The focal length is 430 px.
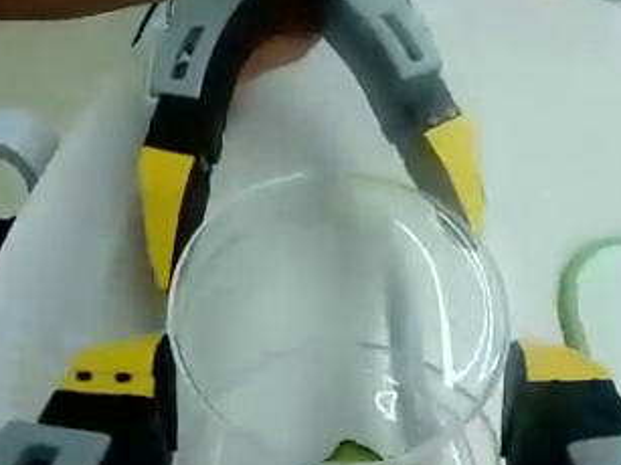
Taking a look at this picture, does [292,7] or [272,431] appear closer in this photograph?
[272,431]

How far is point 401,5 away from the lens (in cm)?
15.5

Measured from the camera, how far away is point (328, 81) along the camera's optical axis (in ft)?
0.929

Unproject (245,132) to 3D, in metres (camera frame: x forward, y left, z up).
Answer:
(0.244, 0.038, 0.058)

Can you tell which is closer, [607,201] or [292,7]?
[292,7]

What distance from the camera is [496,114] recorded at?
27.0 centimetres

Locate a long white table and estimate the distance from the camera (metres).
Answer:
(587, 118), 0.277 metres

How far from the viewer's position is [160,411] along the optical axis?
84 mm

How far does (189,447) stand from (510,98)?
303 millimetres

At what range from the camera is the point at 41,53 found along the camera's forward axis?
6.009ft

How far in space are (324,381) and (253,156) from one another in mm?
134

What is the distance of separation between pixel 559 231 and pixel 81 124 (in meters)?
0.292

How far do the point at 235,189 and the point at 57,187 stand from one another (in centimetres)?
10.3

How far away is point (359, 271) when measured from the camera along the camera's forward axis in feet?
0.524

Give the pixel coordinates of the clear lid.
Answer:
(334, 259)

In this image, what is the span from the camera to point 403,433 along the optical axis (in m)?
0.130

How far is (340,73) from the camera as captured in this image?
0.952 ft

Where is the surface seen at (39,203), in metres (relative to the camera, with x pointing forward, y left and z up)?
(0.198, 0.147, 0.008)

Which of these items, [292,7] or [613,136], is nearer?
[292,7]
